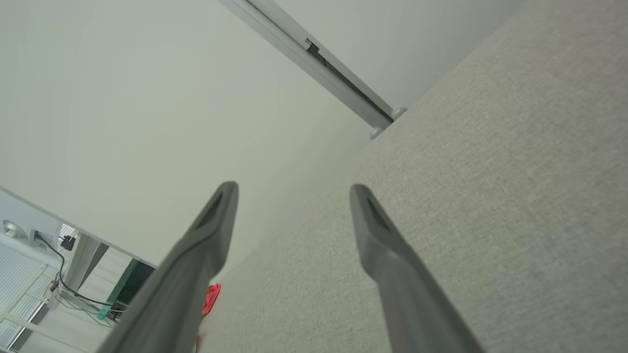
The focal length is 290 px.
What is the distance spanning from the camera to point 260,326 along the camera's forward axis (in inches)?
13.56

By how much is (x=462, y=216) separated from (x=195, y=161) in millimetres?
725

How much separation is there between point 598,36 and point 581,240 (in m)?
0.167

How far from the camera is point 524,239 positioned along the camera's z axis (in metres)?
0.173

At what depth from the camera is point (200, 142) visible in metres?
0.745

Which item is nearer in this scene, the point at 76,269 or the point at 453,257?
the point at 453,257

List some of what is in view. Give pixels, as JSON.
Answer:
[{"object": "garment", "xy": [211, 298]}]

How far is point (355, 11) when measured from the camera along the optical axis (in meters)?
0.556

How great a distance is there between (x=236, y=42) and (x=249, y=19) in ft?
0.181

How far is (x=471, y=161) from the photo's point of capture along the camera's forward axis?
0.778 ft

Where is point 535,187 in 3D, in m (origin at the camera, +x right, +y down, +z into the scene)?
(0.139, 0.007, 0.185)

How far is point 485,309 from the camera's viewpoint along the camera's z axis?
16.6cm

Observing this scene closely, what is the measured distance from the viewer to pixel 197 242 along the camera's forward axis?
0.077 m

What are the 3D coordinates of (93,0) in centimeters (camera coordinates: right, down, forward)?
(-46.1, -36.9, 55.1)

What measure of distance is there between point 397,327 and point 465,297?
5.47 inches

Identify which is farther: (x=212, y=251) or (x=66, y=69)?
(x=66, y=69)

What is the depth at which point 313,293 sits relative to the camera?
298 millimetres

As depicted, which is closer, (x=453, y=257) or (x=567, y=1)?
(x=453, y=257)
